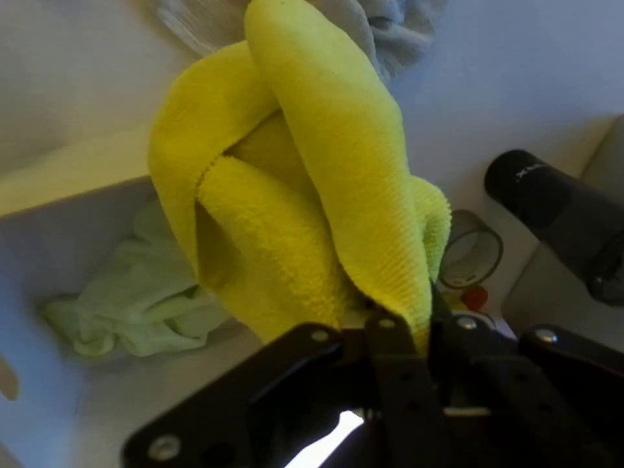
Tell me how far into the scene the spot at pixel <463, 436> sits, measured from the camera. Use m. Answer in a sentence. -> The distance from the camera to the spot at pixel <463, 436> is 0.089 m.
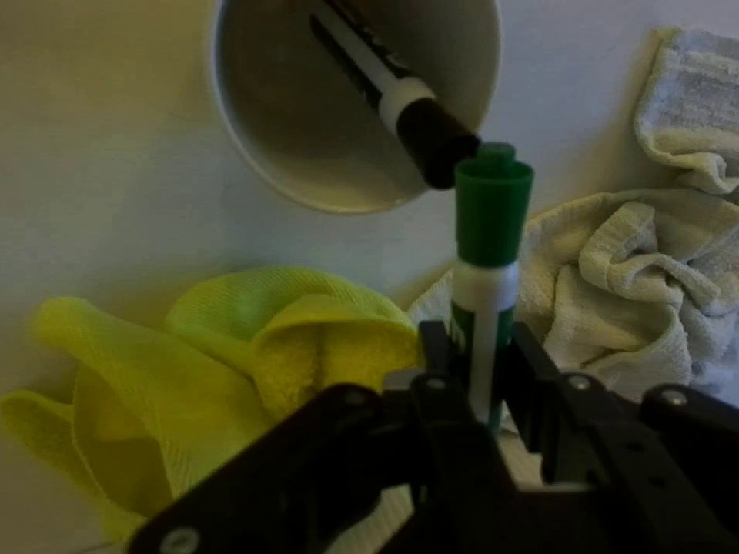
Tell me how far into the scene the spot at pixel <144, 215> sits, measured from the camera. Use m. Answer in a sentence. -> The distance from the camera to the spot at pixel <144, 215> is 0.251 m.
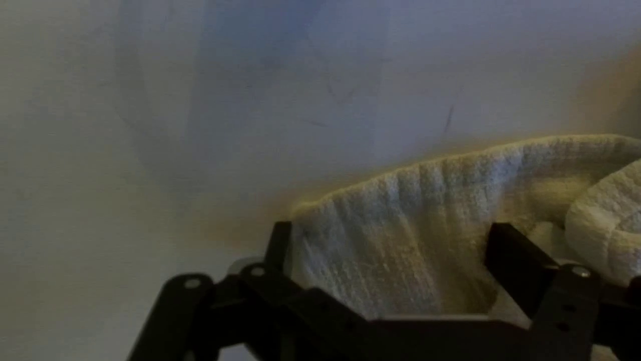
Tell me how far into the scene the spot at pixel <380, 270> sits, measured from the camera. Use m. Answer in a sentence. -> The distance from the camera to the spot at pixel <380, 270> is 0.168 m.
